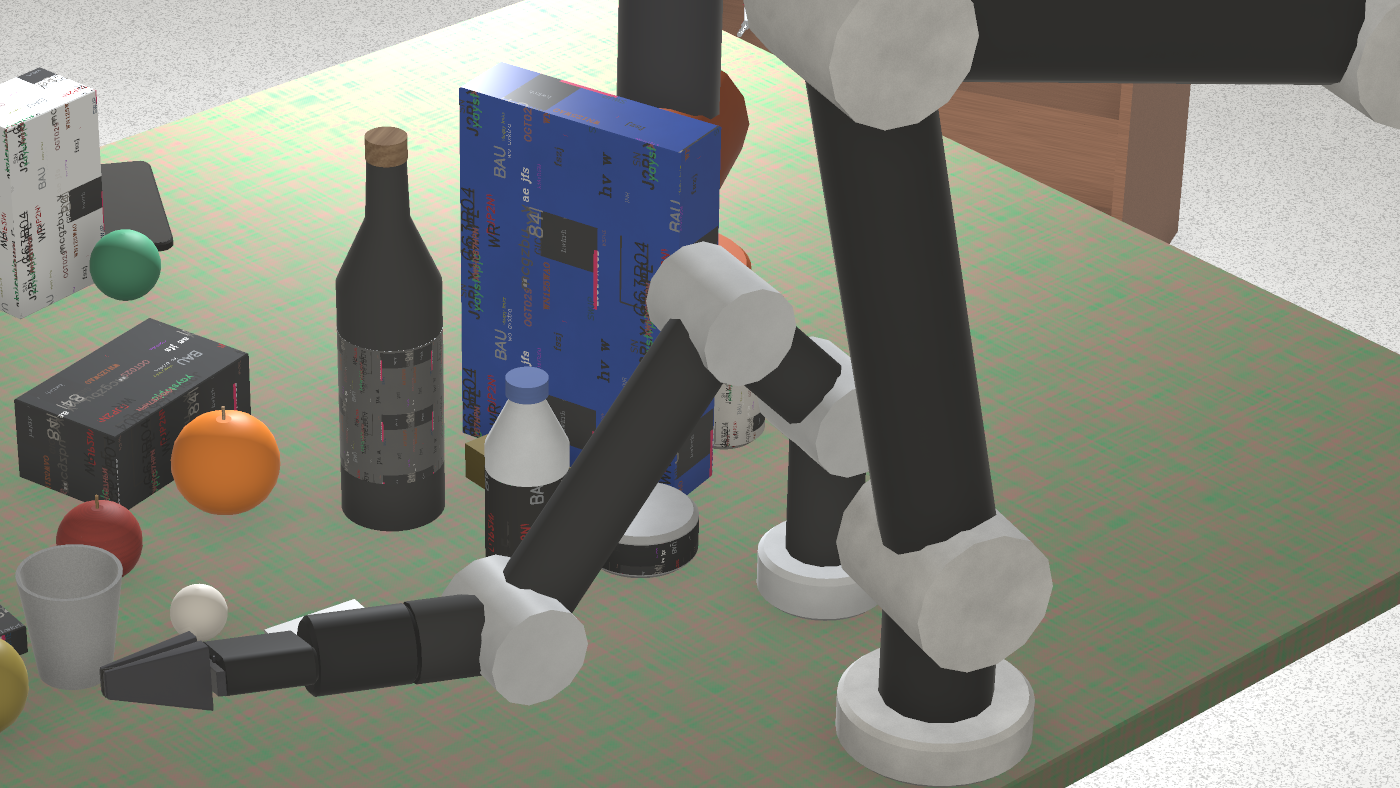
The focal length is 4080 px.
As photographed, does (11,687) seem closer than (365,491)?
Yes

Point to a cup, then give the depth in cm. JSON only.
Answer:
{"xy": [71, 612], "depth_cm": 273.6}

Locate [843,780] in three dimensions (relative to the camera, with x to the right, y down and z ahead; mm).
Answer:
(95, 256, 2704)

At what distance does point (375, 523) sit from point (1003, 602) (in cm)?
53.5

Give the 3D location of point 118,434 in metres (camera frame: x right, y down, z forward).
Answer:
(-0.420, 0.029, 2.945)

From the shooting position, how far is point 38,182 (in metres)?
3.192

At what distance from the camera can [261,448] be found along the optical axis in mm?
2948

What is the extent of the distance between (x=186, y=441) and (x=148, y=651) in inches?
13.56

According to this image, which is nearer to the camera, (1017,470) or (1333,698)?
(1017,470)

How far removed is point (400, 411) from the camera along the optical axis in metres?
2.915

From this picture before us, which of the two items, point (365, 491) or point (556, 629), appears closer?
point (556, 629)

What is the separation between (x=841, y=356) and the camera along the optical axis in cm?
283.1

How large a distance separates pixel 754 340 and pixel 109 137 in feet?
7.919

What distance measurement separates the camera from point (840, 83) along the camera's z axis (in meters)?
2.397

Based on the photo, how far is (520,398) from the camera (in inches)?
110.37

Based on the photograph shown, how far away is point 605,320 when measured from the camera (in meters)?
2.962

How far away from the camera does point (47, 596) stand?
2.795m

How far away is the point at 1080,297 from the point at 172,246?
2.434ft
